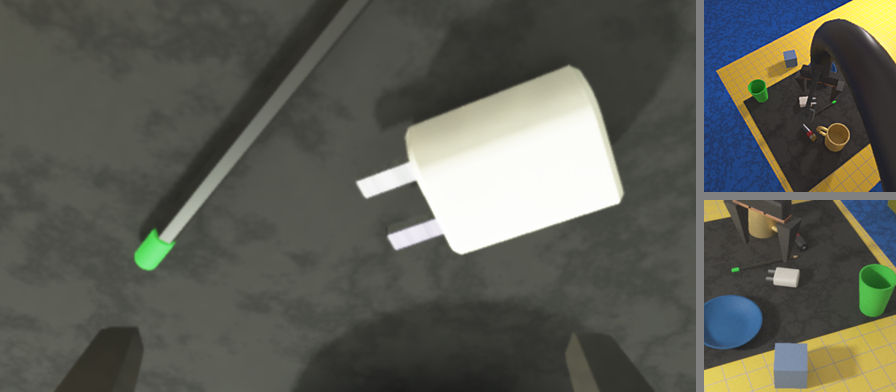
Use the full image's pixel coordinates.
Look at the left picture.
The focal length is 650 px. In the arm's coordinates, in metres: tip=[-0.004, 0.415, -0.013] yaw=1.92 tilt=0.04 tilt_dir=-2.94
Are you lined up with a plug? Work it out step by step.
Plug: pixel (504, 164)
Where the gripper would land: (349, 164)
Gap right in the image ≈ 0.038 m
Gap up in the image ≈ 0.016 m
Image right, in the arm's axes = (cos(yaw), sin(yaw)) = (cos(1.92), sin(1.92)) = (-0.342, 0.940)
Image up, in the arm's axes = (-sin(yaw), cos(yaw)) = (-0.940, -0.342)
Move = gap right · image right + gap up · image up = 0.038 · (-0.342, 0.940) + 0.016 · (-0.940, -0.342) = (-0.028, 0.030) m
Goal = tip + move = (-0.004, 0.415) + (-0.028, 0.030) = (-0.032, 0.445) m
Length of the move = √((-0.028)² + 0.030²) = 0.041 m
Lined up (within 0.02 m)? 0.041 ≥ 0.02, so no
